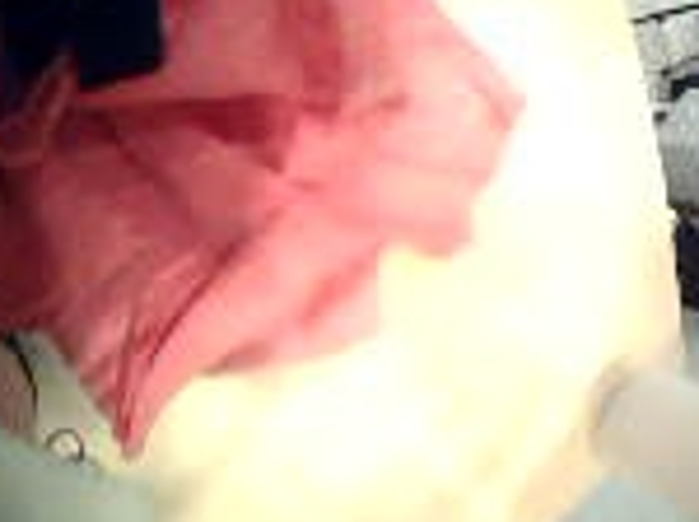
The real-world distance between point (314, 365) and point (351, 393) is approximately 3.9 centimeters.
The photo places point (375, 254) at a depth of 24.1 centimeters.
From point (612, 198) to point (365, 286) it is 25.8 centimeters.
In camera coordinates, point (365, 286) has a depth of 25.0 centimeters.
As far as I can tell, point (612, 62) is 23.9 centimeters from the camera.
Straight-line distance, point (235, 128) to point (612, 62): 32.9 centimeters.
